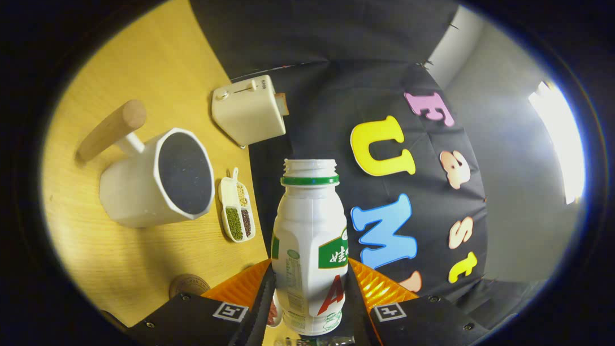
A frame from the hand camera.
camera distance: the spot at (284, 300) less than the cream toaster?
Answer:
Yes.
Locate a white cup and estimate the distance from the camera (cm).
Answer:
(159, 178), 8.2 centimeters
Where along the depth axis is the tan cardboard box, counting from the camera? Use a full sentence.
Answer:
I can't tell, because I don't see any tan cardboard box.
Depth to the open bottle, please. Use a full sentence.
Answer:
The camera sees the open bottle at a depth of 9.6 centimeters.
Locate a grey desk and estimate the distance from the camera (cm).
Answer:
The camera can't see the grey desk from here.
